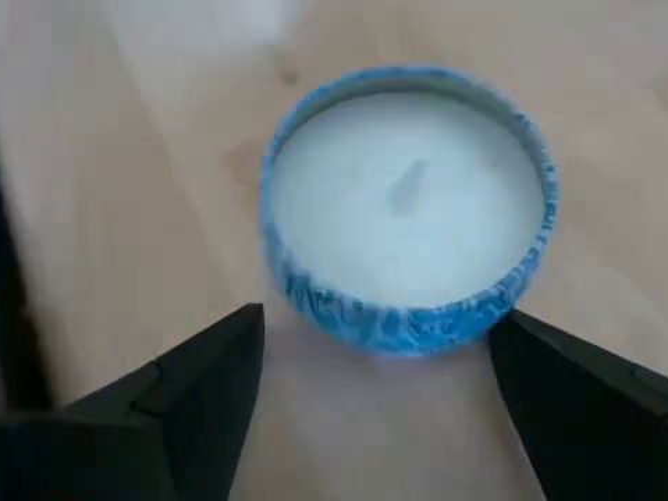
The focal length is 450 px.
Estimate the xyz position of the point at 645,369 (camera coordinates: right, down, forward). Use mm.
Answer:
(50, 19, 72)

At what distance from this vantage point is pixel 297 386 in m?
0.106

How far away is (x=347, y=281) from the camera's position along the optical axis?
0.089 meters

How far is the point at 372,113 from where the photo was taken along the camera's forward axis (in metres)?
0.105

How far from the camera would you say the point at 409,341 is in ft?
0.281

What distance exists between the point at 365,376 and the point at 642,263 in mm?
75

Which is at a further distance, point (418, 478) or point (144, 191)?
point (144, 191)

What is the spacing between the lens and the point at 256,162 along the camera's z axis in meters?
0.131

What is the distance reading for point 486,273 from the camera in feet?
0.289

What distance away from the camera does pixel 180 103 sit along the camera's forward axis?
0.463ft

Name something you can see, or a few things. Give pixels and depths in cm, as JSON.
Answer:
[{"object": "blue-rimmed tin candle", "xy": [409, 208], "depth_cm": 9.5}]

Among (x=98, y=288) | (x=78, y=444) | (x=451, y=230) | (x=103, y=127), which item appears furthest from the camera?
(x=103, y=127)

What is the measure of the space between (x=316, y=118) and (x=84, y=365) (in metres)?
0.082

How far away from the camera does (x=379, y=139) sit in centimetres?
10.2

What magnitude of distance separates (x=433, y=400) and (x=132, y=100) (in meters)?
0.125

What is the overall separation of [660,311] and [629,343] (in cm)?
1.2

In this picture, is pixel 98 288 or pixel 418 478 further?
pixel 98 288

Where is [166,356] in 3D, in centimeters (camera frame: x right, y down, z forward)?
(-2.8, 1.8, 7.7)
